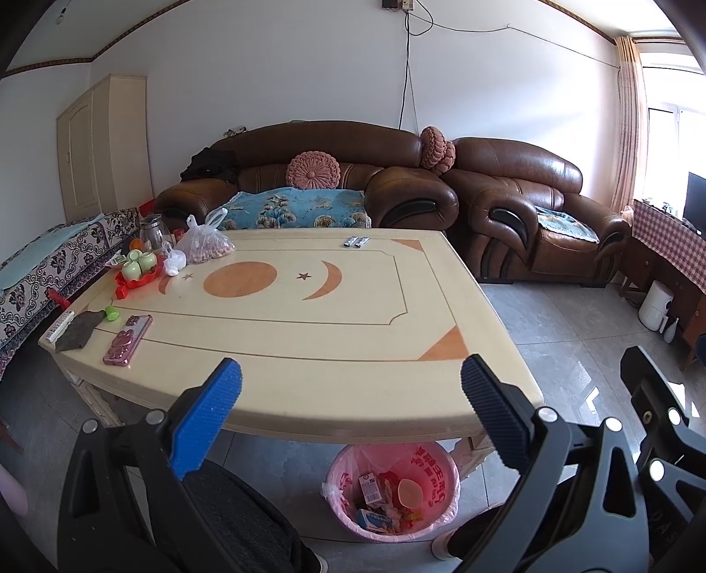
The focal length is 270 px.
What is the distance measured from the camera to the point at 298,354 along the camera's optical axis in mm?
462

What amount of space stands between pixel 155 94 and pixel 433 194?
2803mm

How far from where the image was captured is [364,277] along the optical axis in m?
0.694

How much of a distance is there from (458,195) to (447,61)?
1.251m

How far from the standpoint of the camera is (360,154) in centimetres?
175.0

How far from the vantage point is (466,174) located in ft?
5.373

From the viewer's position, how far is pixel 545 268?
141.3 cm

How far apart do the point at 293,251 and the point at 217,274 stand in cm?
24.4

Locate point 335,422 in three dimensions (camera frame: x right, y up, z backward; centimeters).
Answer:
(-2.4, -19.3, -35.4)

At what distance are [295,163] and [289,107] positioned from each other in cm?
64.3

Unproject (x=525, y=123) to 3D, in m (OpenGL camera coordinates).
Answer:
(1.498, 1.410, -1.698)

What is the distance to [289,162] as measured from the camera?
5.890 feet

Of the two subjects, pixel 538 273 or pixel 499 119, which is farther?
pixel 499 119

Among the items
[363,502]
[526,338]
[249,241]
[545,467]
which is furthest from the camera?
[526,338]

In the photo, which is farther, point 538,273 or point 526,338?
point 538,273

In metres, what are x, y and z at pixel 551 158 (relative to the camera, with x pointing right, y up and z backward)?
(1.666, 1.072, -1.658)

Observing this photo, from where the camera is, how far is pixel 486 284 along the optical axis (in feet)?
5.103

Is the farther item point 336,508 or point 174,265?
point 174,265

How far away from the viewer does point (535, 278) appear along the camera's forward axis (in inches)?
58.88

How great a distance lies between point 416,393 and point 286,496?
0.544 m

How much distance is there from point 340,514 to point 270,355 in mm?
324

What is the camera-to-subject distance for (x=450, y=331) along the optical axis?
20.15 inches

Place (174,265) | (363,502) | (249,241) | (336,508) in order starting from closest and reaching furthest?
(336,508)
(363,502)
(174,265)
(249,241)
